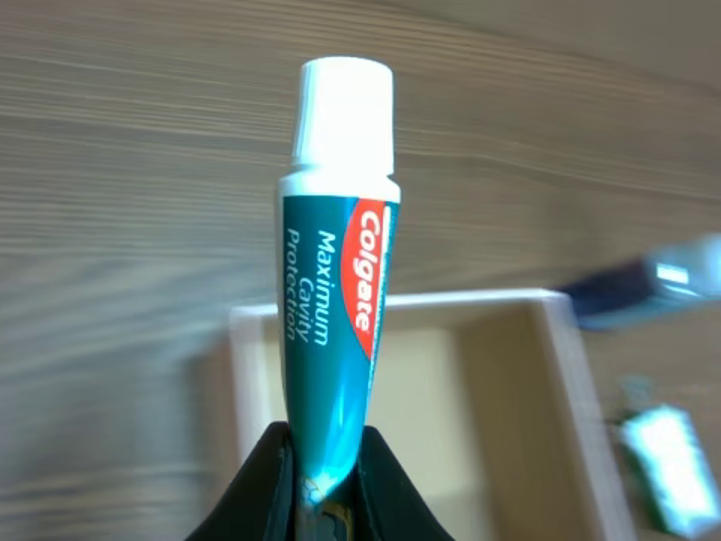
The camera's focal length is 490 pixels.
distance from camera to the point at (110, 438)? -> Approximately 10.0 inches.
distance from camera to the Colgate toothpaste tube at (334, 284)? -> Approximately 3.0 inches.
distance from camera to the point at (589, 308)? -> Approximately 16.1 inches.
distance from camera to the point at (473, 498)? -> Approximately 13.4 inches.
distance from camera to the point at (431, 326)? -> Approximately 13.8 inches.
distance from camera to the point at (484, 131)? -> Approximately 18.1 inches.
